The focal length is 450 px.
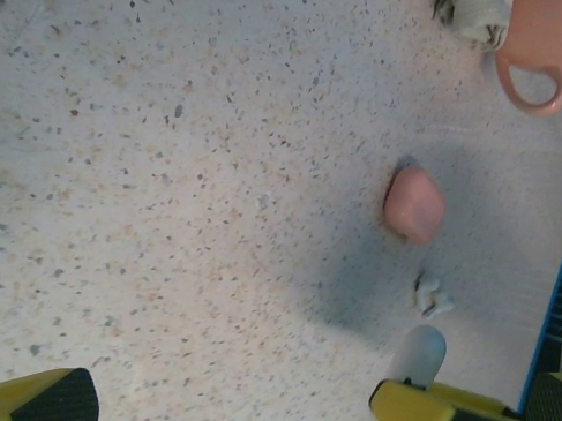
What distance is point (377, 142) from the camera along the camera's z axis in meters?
0.289

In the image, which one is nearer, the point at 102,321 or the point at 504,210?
the point at 102,321

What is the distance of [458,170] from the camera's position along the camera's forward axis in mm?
378

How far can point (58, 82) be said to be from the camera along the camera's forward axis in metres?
0.156

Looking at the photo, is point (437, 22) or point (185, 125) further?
point (437, 22)

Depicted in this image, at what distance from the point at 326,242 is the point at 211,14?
139mm

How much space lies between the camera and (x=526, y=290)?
58.4 cm

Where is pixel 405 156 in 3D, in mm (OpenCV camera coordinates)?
(88, -38, 315)

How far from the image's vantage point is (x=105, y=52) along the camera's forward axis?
16.5 cm

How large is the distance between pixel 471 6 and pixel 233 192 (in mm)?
196

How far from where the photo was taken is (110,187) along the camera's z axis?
17.4 cm

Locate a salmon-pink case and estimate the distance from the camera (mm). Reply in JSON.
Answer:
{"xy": [413, 203], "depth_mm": 295}

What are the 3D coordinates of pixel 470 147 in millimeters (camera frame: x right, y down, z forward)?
(166, -56, 387)

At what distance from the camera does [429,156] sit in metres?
0.341

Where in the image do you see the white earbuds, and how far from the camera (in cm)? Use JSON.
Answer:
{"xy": [432, 292], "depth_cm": 37.3}

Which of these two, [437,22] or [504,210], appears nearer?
[437,22]

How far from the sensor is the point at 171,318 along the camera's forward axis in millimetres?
201

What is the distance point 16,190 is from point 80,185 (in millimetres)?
20
